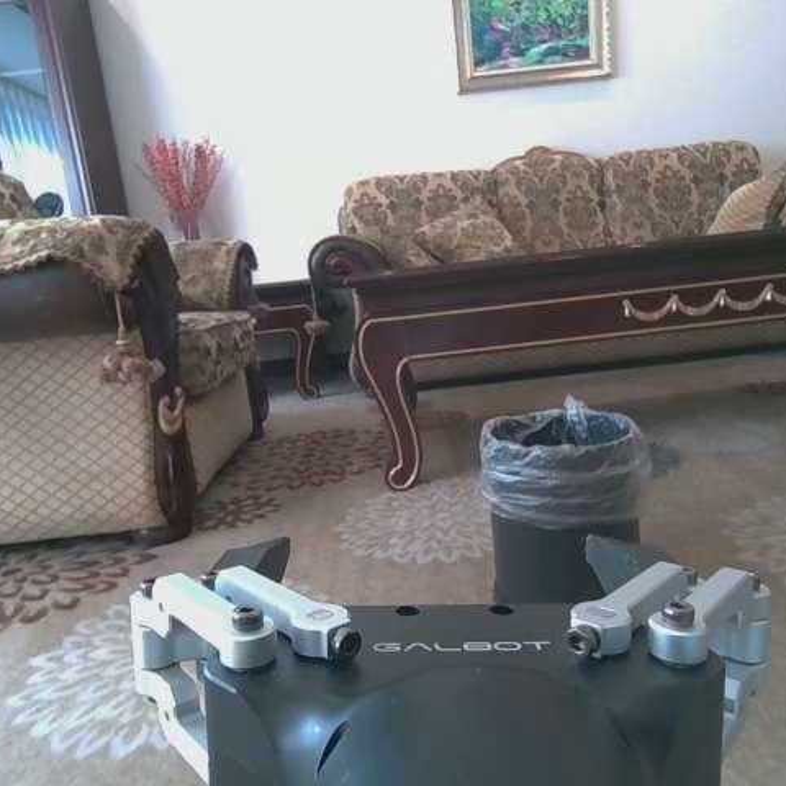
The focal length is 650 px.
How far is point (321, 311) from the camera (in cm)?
273.3
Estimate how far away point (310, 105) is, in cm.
330.5
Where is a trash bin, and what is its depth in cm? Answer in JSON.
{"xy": [562, 470], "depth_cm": 84.4}
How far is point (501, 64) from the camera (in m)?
3.277
